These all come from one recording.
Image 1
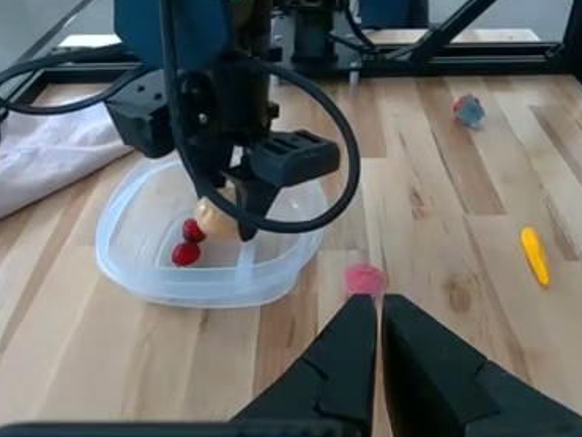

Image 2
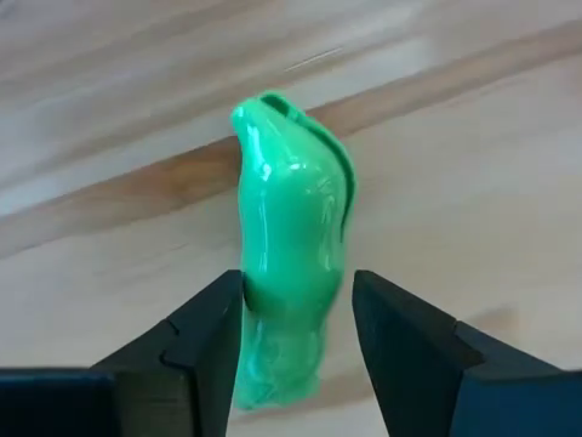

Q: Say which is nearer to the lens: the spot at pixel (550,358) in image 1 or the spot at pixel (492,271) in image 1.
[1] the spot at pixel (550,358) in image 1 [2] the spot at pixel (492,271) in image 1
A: 1
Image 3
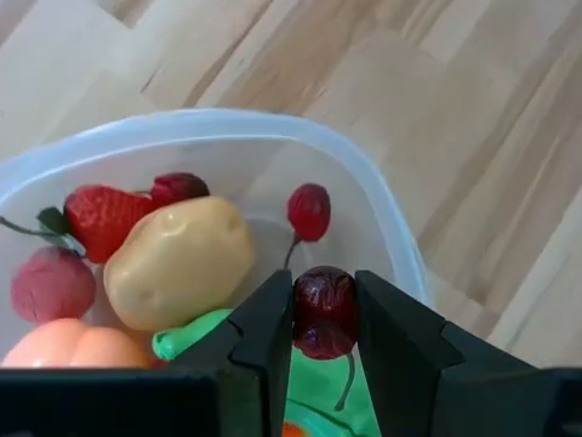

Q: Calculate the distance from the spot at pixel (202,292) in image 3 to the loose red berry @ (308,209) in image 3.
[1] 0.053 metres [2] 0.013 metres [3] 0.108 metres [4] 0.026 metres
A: 1
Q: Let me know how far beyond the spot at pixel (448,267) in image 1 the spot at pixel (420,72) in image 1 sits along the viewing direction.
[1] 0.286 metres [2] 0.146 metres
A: 1
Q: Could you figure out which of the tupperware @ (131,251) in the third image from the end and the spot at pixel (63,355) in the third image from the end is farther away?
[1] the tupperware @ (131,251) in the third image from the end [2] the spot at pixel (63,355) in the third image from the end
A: 1
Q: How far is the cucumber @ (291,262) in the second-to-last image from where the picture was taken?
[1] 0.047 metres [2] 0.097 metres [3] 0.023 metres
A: 2
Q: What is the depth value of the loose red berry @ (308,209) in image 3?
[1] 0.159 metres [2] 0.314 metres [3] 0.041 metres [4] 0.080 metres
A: 1
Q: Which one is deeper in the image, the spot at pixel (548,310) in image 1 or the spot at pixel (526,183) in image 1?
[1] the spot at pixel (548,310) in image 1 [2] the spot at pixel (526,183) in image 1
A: 2
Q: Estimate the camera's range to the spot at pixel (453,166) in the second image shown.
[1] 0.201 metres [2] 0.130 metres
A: 2
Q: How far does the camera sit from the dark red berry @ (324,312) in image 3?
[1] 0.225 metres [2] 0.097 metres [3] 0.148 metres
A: 2
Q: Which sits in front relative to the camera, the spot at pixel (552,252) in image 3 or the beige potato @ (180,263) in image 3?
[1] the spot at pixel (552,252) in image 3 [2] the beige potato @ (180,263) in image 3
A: 2
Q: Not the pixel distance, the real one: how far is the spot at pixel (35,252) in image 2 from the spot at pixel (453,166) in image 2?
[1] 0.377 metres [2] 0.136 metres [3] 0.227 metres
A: 2
